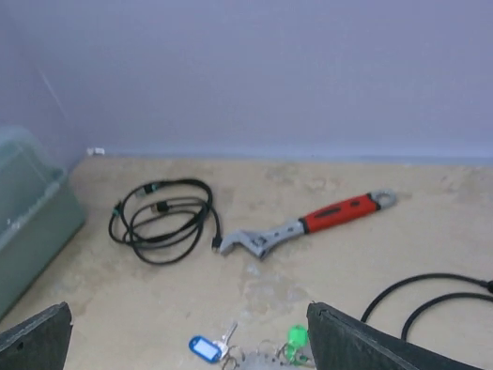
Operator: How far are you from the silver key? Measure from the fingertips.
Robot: Around 37.3 cm.
